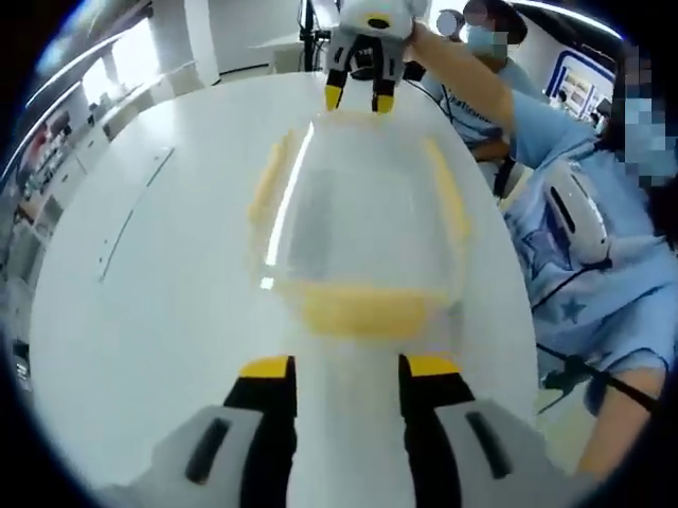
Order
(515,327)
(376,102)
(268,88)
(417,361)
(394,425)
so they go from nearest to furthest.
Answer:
(417,361), (394,425), (515,327), (376,102), (268,88)

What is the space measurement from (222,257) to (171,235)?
9.7cm

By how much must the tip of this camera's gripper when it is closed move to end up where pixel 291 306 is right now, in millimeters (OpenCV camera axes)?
(-43, -5, 61)

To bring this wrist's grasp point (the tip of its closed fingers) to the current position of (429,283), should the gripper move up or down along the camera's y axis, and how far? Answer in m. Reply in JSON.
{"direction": "up", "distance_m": 0.022}

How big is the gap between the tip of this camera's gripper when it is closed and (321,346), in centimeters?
5.4

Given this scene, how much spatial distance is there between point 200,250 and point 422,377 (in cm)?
23.7

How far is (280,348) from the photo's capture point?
6.56 inches

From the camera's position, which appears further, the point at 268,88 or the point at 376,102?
the point at 268,88

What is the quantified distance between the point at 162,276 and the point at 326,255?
19.3 centimetres

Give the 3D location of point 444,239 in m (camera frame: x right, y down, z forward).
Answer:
(0.108, -0.015, 0.225)

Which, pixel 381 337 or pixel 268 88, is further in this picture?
pixel 268 88

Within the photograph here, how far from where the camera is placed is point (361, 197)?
0.250 m

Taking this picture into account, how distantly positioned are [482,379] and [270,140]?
1.367 feet

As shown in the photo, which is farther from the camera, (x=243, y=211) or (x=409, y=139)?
(x=409, y=139)

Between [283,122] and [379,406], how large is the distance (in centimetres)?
43.3

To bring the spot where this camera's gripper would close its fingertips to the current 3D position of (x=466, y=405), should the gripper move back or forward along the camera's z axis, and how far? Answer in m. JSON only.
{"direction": "back", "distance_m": 0.067}

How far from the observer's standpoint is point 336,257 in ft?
0.690

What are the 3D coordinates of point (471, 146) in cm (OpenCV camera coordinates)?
(50.8, -42.6, 71.0)

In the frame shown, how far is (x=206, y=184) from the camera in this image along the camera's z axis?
10.27 inches

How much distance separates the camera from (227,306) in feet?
0.595

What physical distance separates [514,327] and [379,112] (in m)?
0.290

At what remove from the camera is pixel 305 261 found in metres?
0.207

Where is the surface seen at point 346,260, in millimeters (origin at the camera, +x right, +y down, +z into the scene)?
(2, 7, 209)

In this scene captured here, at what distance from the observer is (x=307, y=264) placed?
8.11 inches

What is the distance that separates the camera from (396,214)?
0.787 ft

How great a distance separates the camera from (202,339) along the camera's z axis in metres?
0.164

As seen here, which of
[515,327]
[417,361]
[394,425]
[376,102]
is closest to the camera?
[417,361]
